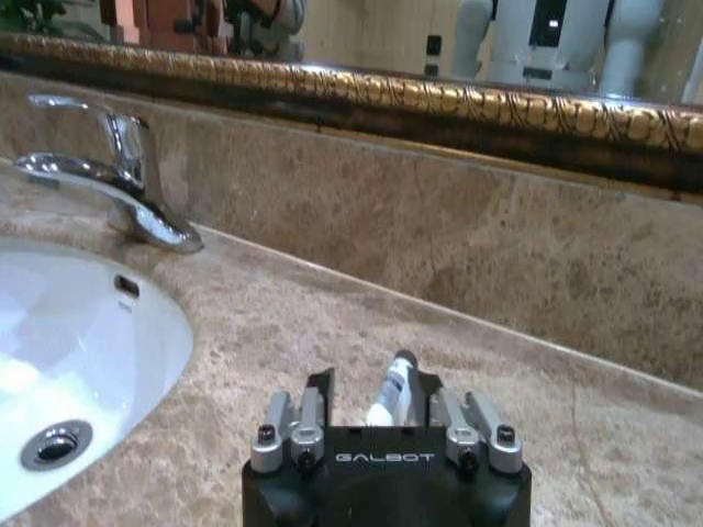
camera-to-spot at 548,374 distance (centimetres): 32.3
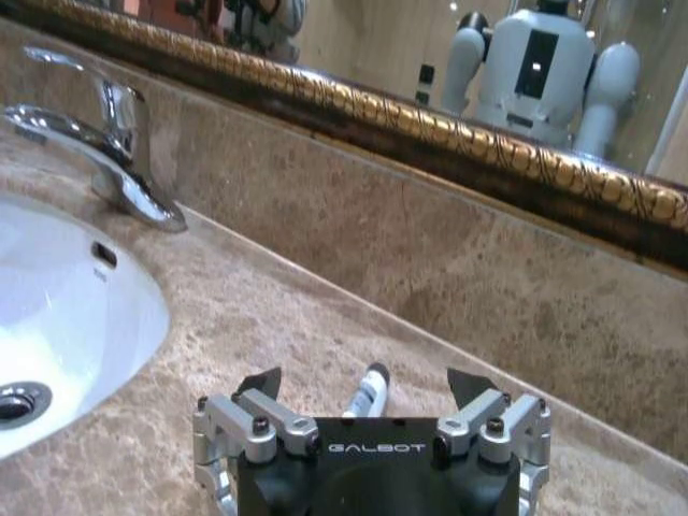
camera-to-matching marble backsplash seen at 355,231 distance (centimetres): 42.0
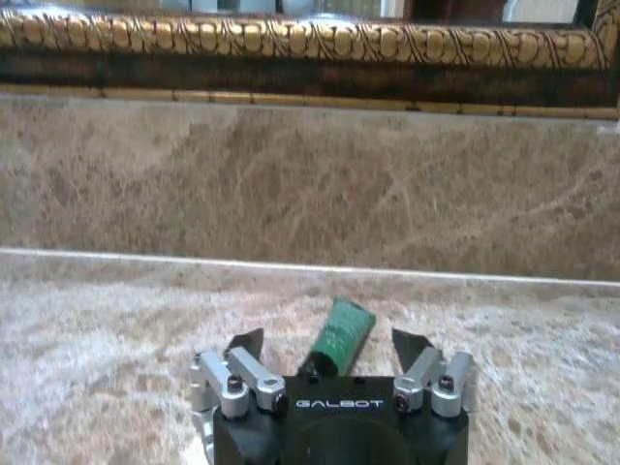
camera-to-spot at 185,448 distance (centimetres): 17.4
